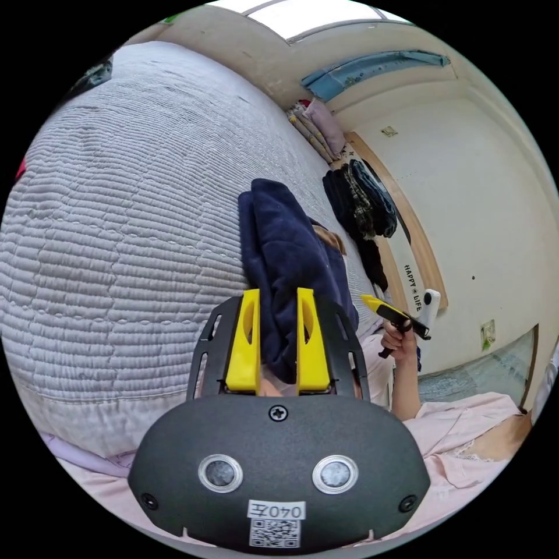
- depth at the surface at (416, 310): 1.02m
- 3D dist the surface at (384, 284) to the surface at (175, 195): 1.27m
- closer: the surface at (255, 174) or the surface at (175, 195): The surface at (175, 195)
